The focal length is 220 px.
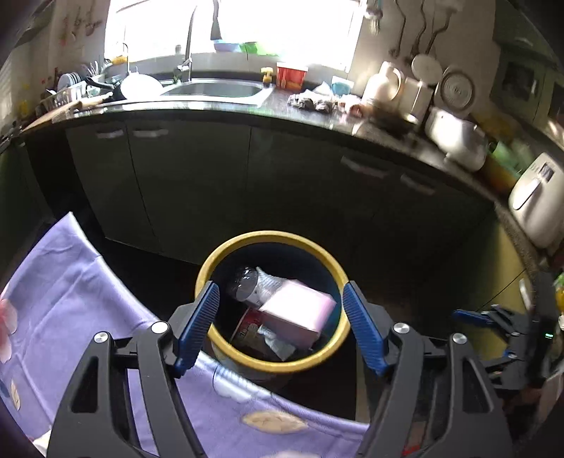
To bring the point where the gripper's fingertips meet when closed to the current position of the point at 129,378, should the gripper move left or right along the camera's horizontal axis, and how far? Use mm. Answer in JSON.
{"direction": "left", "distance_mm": 152}

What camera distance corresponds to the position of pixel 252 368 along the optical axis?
0.220m

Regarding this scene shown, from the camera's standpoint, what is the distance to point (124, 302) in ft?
0.627

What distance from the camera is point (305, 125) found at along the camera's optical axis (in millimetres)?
467

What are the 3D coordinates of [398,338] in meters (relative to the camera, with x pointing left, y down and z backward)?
(-0.045, 0.040, -0.066)

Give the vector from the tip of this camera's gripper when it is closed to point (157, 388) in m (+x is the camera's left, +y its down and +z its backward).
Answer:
(0.035, 0.011, 0.088)

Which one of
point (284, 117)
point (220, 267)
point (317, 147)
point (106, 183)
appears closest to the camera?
point (220, 267)

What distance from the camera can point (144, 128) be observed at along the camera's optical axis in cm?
48.8

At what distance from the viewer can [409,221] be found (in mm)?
633

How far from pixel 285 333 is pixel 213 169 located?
480mm

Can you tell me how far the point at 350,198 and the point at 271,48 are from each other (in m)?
0.796

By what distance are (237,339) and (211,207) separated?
0.454 meters

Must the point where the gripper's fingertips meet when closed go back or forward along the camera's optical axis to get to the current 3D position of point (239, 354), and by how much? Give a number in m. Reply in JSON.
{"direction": "forward", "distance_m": 0.099}

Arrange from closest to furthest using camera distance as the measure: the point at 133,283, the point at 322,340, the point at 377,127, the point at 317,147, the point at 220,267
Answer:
the point at 322,340, the point at 220,267, the point at 317,147, the point at 377,127, the point at 133,283

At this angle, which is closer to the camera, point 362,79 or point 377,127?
point 377,127

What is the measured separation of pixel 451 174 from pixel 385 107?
0.301m

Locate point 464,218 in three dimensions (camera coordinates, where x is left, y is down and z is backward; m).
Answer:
(-0.675, -0.044, -0.579)

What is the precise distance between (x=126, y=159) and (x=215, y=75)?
60.3cm

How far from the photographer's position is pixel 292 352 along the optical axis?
0.970ft

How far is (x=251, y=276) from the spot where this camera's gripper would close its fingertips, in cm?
22.5

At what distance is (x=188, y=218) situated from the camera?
74.3 centimetres

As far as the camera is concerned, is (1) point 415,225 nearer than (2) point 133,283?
Yes

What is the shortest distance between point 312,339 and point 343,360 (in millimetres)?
737

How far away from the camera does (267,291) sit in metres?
0.342

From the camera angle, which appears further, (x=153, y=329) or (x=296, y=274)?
(x=296, y=274)

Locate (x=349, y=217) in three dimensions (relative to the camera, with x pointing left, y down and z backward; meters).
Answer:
(-0.218, -0.042, -0.657)

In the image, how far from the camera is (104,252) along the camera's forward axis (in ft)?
2.996
